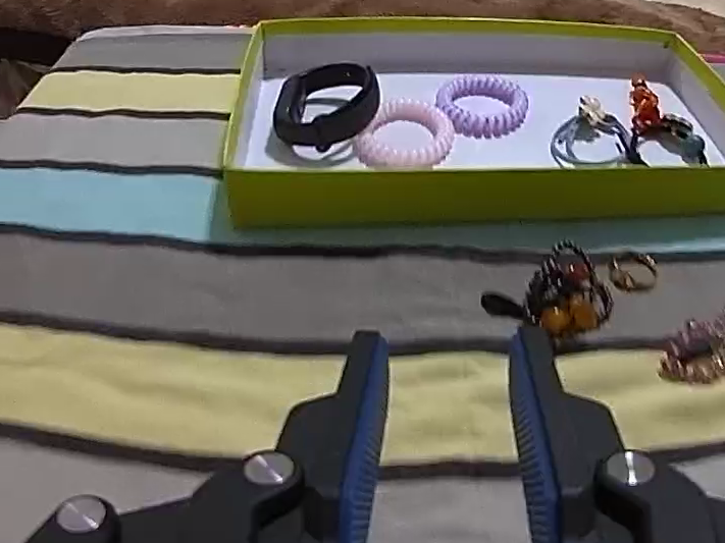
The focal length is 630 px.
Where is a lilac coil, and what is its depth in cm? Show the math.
Pixel: (479, 124)
Endpoints: (437, 106), (527, 106)
Size in pixels = 527 - 437 = 90 px
Actual size: about 5.0 cm
Distance from the camera = focal length * actual size / size in pixels = 630 * 5.0 / 90 = 35.0 cm
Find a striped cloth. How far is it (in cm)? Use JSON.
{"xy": [83, 326], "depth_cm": 21.1}
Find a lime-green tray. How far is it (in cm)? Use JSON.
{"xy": [269, 193], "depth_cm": 25.6}
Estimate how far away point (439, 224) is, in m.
0.28
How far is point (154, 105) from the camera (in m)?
0.34
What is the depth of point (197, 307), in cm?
22.9
